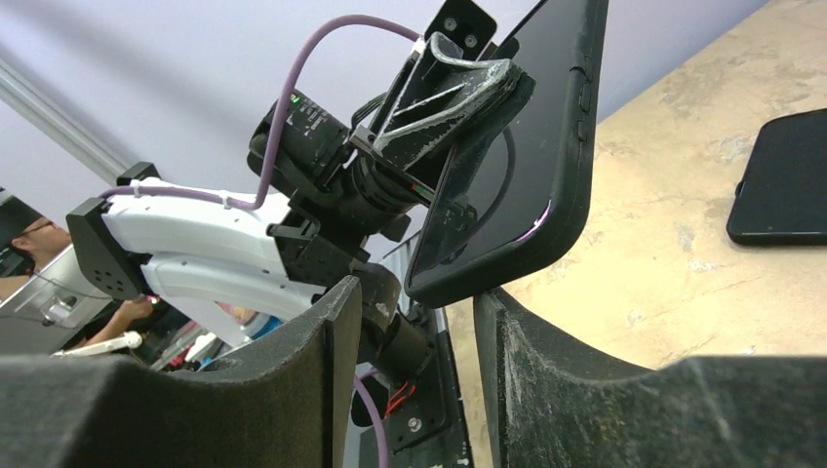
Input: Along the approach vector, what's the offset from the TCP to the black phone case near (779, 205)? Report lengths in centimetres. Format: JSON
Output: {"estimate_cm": 14.6}
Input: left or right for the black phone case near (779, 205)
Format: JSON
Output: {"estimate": "right"}
